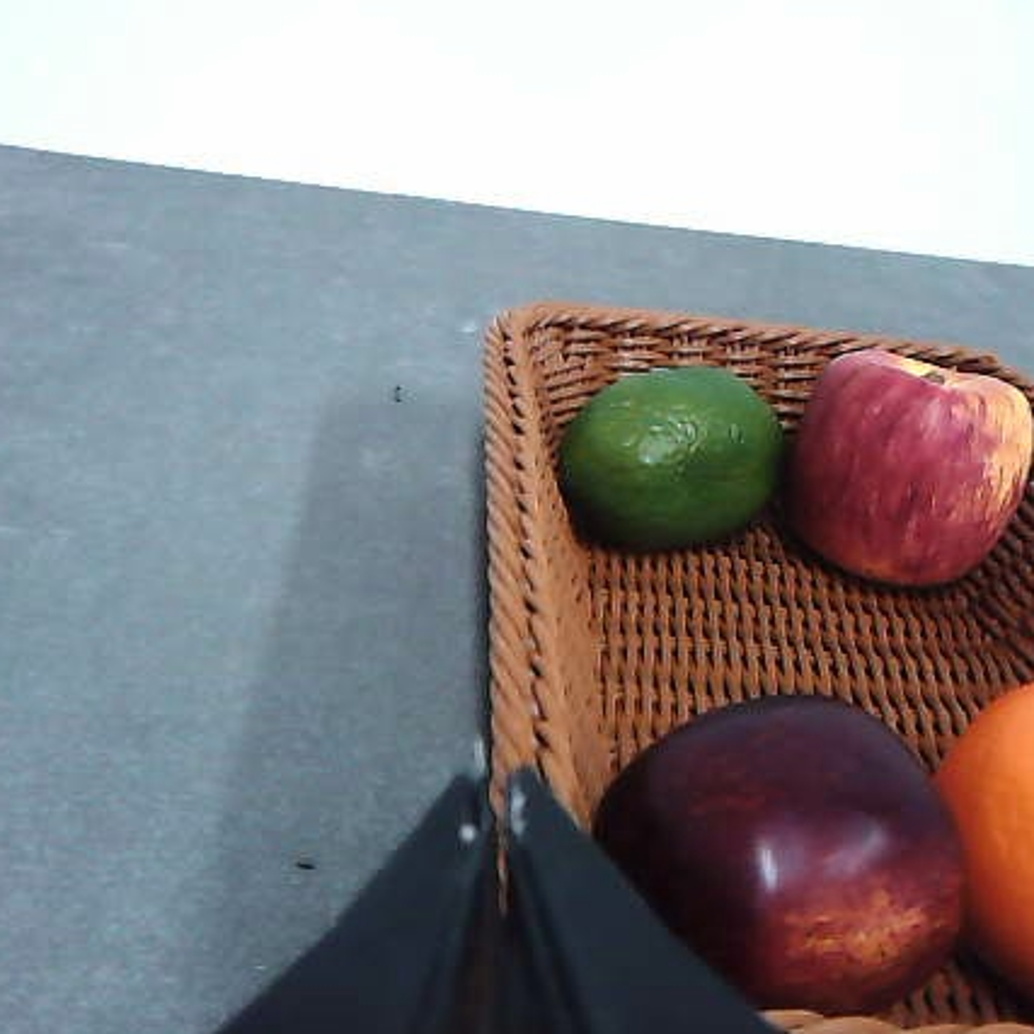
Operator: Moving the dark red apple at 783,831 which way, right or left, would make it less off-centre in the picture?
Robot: Left.
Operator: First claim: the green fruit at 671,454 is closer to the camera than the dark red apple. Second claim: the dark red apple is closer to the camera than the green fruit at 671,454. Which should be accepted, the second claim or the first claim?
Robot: The second claim.
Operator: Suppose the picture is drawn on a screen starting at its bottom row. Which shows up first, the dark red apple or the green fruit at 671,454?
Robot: The dark red apple.
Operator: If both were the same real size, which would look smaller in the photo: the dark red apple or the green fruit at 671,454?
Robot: The green fruit.
